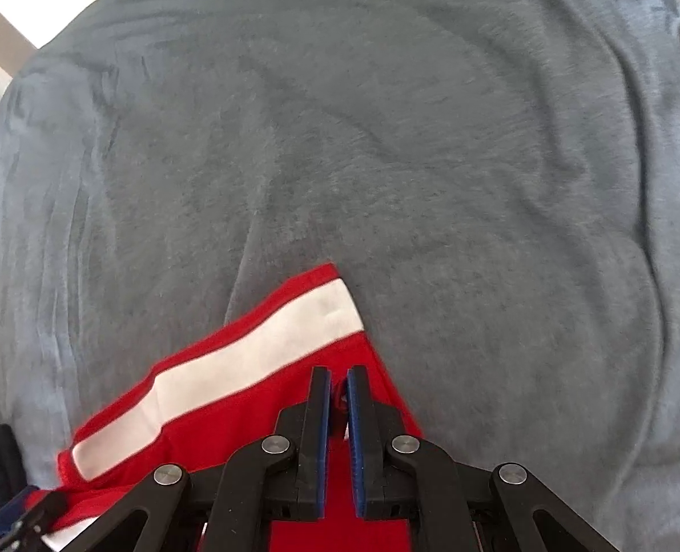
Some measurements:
**When you look at this photo, can you tell me which of the two, point (82, 167) or point (266, 479), is positioned farther away from the camera that took it?**
Point (82, 167)

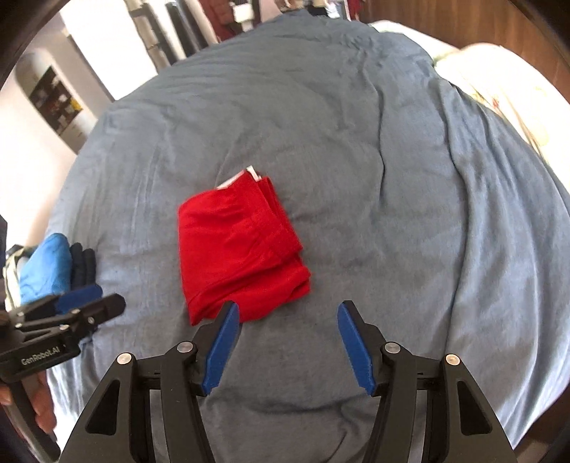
**When you look at this photo, can you tell me which of the two, point (344, 104) or point (324, 263), is positioned farther away from the camera that took it?**
Point (344, 104)

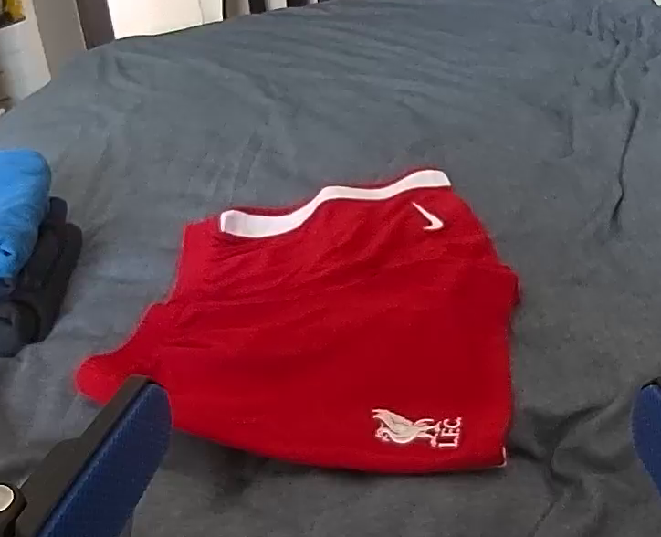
**When you look at this photo, can you tell me which of the two, point (613, 82) or point (10, 113), is positioned farther away from the camera that took it?**
Point (10, 113)

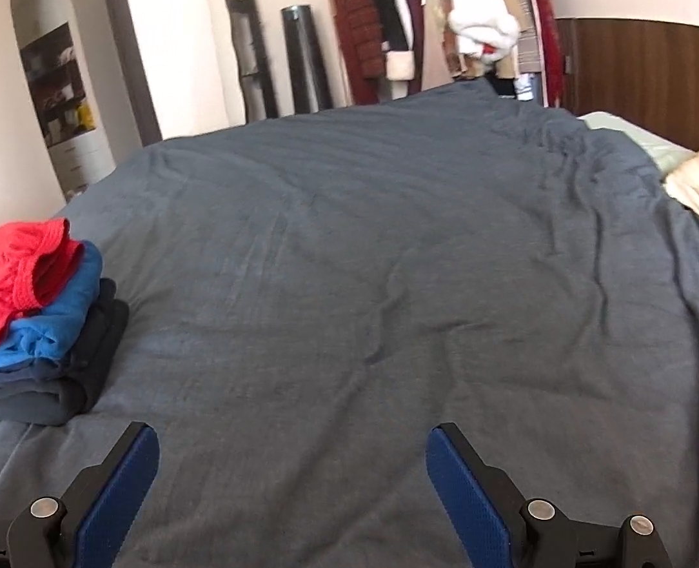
**When you look at this photo, can you tell me which of the two, point (454, 286) or point (117, 212), is positioned farther away from the camera that took it?**
Point (117, 212)

